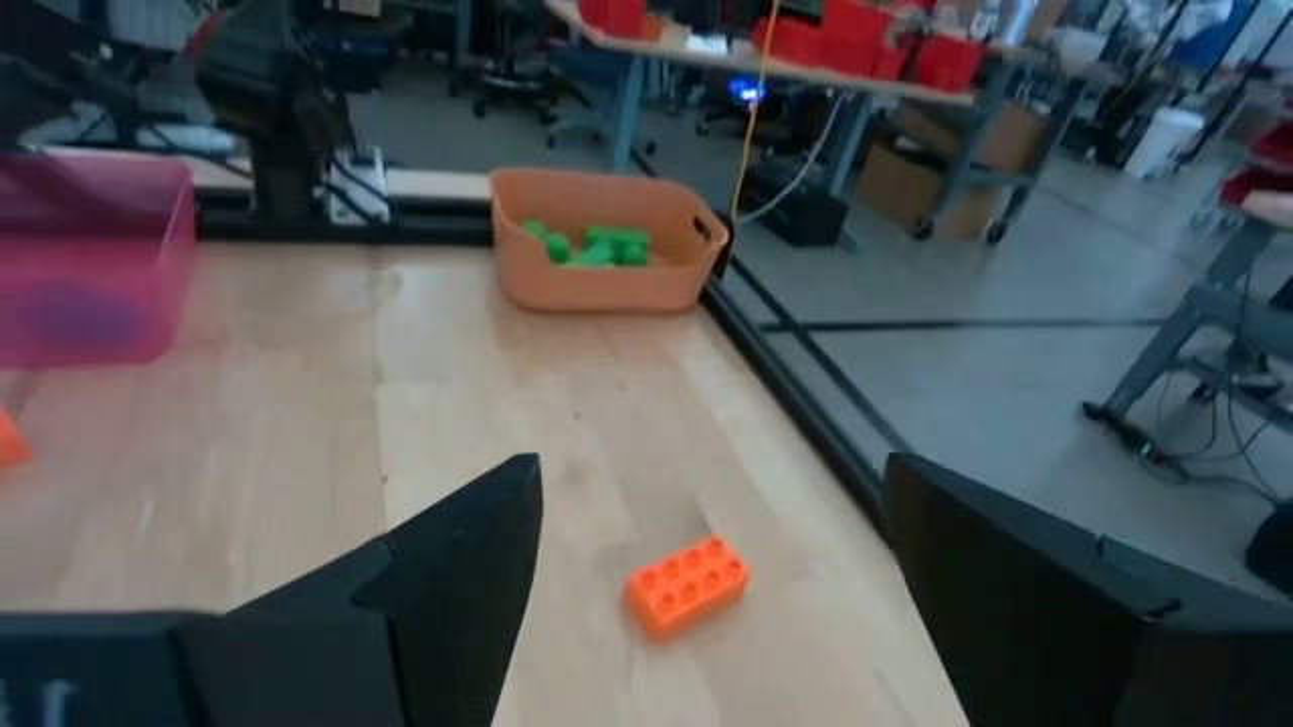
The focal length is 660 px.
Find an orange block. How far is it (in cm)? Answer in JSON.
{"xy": [687, 582], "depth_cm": 33.8}
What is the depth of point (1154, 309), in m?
3.235
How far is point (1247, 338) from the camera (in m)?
2.003
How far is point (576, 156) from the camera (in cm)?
321.4
